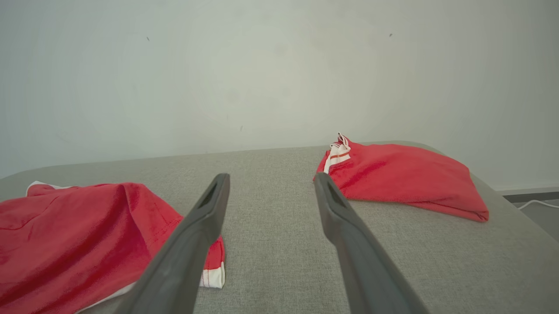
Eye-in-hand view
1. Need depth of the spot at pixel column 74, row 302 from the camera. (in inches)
6.9
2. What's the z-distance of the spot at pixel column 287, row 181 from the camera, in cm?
32.3
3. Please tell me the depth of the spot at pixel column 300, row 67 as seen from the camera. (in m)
0.501
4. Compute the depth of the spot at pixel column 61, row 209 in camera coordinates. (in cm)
20.1
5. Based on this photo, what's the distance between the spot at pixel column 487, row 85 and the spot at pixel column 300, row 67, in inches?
18.0
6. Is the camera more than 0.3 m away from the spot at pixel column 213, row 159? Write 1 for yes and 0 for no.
1
